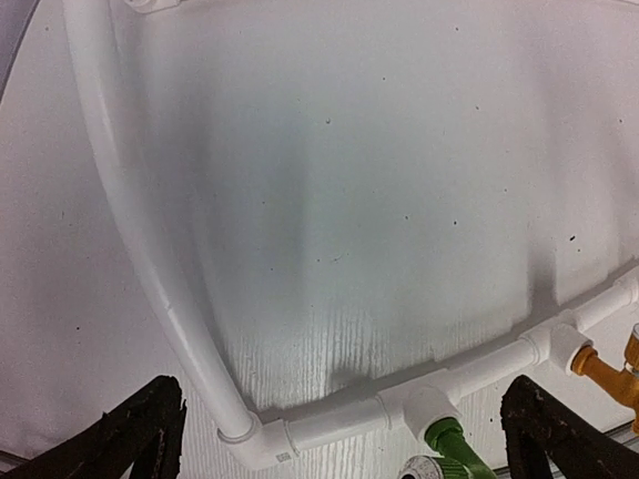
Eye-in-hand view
Relative to my fingers, the green faucet near <454, 446> is on my right.
Going by the hand-eye camera, the hand must shift toward the green faucet near <454, 446> down.
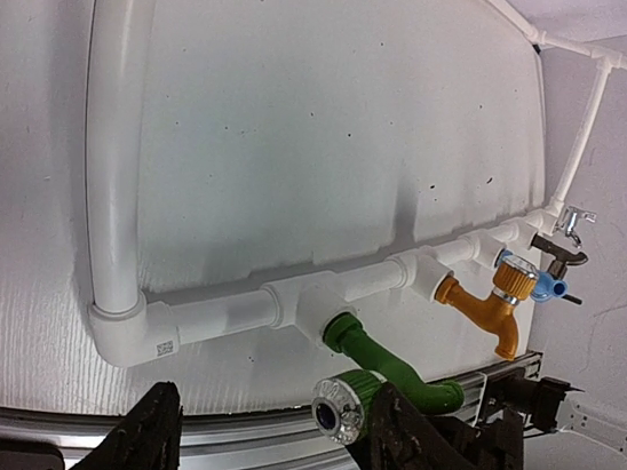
Relative to my fingers, the green faucet near <391, 363> is on my right.
